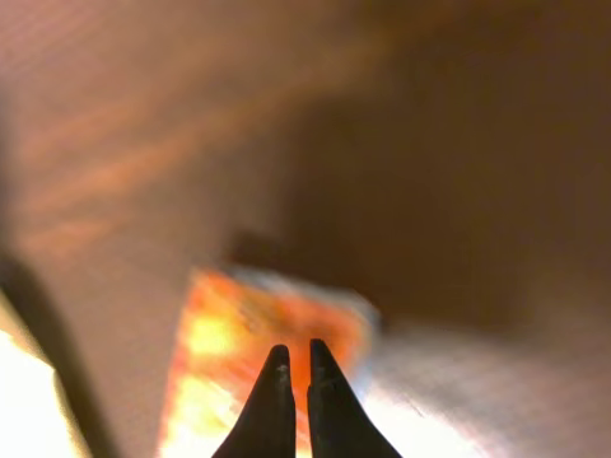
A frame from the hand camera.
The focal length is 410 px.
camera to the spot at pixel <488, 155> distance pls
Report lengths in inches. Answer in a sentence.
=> The camera is separated from the spot at pixel <488, 155> by 4.9 in.
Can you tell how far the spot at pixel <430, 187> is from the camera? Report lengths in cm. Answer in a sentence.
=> The spot at pixel <430, 187> appears at a camera distance of 12.8 cm.
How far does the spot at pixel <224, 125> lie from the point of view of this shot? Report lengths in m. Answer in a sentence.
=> The distance from the camera to the spot at pixel <224, 125> is 0.140 m.
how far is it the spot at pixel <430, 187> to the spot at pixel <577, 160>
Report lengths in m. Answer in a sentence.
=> The straight-line distance between the spot at pixel <430, 187> and the spot at pixel <577, 160> is 0.041 m.
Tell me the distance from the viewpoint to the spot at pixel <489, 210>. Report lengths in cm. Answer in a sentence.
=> The z-distance from the camera to the spot at pixel <489, 210> is 12.5 cm.
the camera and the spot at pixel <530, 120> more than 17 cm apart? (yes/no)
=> No.
